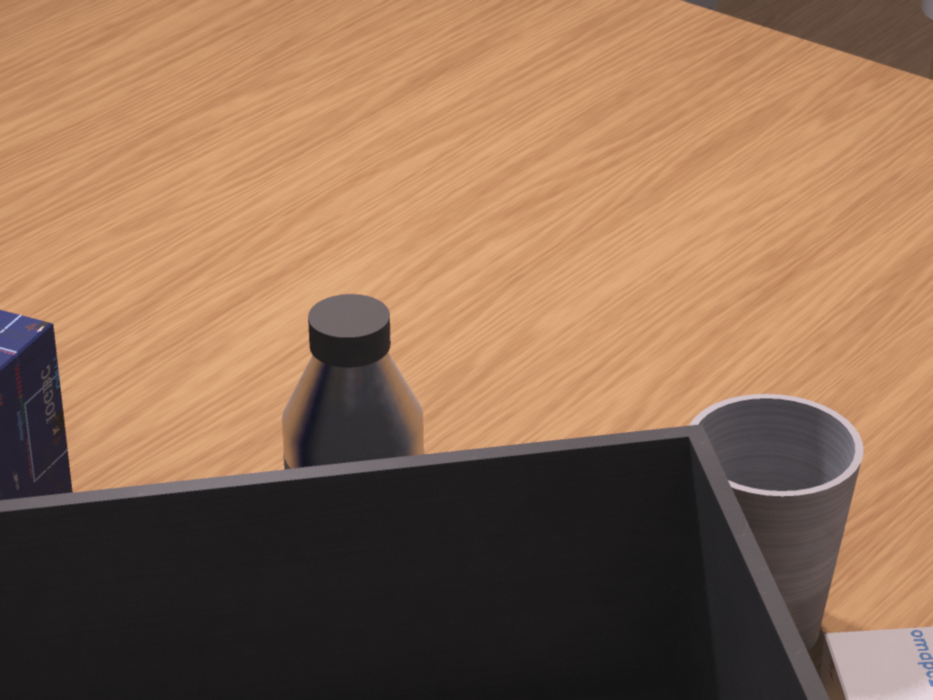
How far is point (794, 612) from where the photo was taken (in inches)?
36.76

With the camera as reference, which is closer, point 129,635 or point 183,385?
point 129,635

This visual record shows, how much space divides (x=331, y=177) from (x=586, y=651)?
0.435m

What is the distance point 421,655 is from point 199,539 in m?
0.102

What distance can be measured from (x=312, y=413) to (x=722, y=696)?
181mm

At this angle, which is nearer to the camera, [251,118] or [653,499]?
[653,499]

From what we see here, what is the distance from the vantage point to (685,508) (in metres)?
0.887

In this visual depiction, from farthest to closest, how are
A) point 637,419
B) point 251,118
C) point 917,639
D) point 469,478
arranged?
point 251,118, point 637,419, point 917,639, point 469,478

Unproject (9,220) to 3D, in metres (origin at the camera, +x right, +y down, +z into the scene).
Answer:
(-0.234, -0.066, 1.246)

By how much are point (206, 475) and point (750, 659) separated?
1.059ft

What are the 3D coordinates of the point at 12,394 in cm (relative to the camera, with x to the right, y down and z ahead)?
(-16.0, 1.6, 85.6)

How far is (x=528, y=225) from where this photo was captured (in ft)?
4.064

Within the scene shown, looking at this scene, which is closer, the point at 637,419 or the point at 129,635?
the point at 129,635

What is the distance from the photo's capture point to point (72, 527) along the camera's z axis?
0.843 m

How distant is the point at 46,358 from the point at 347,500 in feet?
0.394

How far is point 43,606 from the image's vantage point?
2.820 feet

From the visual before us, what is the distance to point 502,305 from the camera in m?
1.174

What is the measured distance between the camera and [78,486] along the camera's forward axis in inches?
41.39

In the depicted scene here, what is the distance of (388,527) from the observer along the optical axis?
86.8 centimetres

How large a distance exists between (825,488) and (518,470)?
11.8cm

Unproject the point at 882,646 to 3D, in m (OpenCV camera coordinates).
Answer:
(0.157, 0.112, 0.920)

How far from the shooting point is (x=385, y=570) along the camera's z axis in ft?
2.882

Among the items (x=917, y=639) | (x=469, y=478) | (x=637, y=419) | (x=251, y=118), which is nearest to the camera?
(x=469, y=478)
